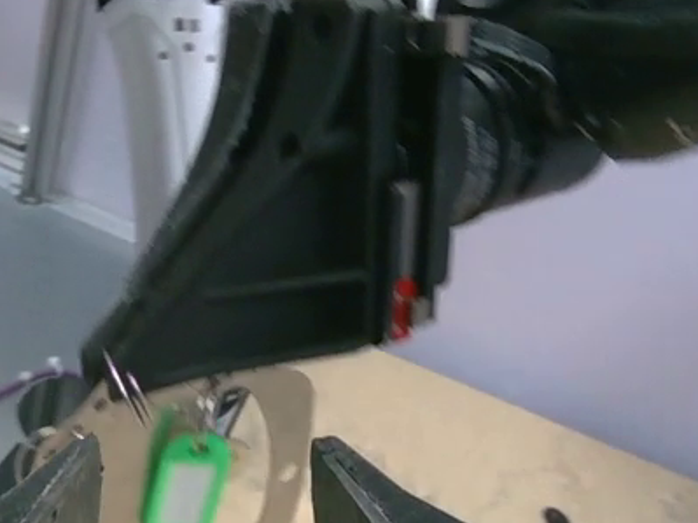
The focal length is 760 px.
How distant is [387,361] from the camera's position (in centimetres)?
76.8

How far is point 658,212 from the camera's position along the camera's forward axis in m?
0.711

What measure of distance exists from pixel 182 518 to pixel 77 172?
633 mm

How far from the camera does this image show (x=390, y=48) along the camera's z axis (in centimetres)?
20.7

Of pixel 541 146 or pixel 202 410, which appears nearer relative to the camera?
pixel 202 410

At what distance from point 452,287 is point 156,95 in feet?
1.304

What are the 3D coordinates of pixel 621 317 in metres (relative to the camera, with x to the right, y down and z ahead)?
(0.248, 0.053, 0.755)

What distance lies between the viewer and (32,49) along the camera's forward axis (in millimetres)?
831

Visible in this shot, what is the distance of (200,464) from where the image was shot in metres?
0.228

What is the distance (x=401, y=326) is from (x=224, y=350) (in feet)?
0.179

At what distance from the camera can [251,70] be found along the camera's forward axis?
219mm

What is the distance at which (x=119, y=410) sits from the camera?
7.94 inches

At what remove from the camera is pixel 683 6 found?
230 millimetres

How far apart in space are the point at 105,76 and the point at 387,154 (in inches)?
23.90

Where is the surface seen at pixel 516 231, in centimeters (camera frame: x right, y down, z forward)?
(14.9, -2.6, 73.4)

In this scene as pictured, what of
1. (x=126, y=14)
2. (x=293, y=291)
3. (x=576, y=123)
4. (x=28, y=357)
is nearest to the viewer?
(x=293, y=291)

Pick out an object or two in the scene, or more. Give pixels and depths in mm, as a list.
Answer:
- green-tagged key [186, 485]: 229 mm

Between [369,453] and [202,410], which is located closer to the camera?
[202,410]
